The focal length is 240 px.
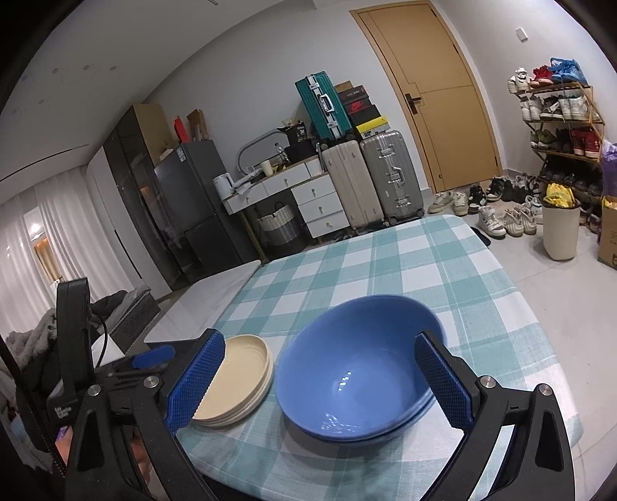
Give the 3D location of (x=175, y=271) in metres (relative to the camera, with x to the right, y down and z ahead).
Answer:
(-1.811, 0.047, 2.586)

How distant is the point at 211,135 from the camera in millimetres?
2156

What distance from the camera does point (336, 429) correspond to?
20.1cm

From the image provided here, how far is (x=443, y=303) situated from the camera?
34.6 cm

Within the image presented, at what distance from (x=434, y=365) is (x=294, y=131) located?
6.499ft

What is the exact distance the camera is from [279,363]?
0.234 metres

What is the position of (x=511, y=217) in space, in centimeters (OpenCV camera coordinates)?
(111.8, -28.9, 101.3)

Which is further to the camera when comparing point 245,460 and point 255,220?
point 255,220

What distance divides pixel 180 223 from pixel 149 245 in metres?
0.787

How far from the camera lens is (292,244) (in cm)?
214.0

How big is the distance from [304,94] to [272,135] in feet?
2.081

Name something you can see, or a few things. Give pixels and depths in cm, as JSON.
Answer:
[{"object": "blue bowls", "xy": [359, 370], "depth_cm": 27.6}, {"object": "cream plates", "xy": [235, 382], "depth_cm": 36.1}]

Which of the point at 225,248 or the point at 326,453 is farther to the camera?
the point at 225,248

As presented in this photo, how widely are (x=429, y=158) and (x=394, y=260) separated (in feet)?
6.595

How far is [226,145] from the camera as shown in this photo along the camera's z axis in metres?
2.208

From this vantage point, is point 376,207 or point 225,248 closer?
point 376,207

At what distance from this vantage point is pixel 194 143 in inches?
73.22

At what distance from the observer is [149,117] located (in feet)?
5.957
